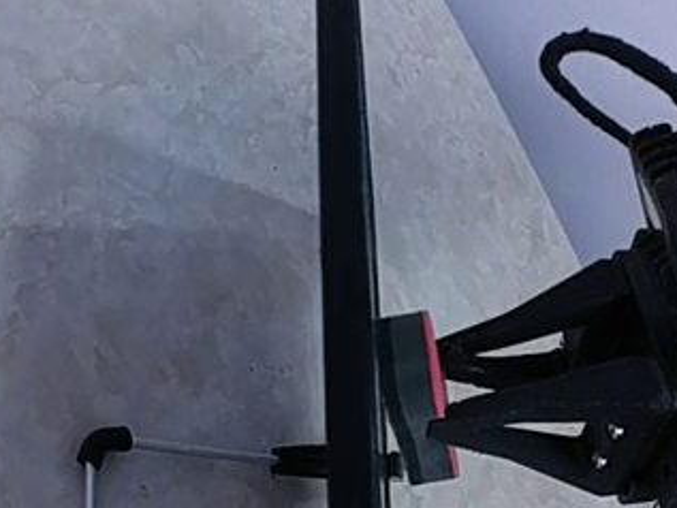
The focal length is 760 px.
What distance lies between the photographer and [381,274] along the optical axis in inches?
19.31

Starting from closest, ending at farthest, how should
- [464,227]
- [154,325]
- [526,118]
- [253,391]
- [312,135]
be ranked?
[154,325]
[253,391]
[312,135]
[464,227]
[526,118]

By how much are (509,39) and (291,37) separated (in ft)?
1.166

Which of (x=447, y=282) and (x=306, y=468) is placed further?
(x=447, y=282)

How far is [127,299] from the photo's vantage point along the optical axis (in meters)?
0.340

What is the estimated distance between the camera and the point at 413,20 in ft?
2.204

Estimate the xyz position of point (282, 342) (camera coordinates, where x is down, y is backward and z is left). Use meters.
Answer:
(0.047, -0.403, 0.030)

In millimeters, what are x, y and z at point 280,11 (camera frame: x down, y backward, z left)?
(-173, -519, 41)

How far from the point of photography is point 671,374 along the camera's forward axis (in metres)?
0.226

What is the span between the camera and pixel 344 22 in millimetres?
103

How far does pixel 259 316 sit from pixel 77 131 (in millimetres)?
134

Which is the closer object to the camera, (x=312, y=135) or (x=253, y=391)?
(x=253, y=391)

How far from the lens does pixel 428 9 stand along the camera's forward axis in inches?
27.83

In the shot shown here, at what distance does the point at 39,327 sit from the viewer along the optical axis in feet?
0.989

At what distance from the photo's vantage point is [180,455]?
0.328 metres

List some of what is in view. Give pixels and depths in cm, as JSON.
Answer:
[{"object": "board", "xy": [349, 77], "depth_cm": 9.9}]

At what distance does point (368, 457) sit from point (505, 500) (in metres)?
0.455

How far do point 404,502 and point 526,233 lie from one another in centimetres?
32.8
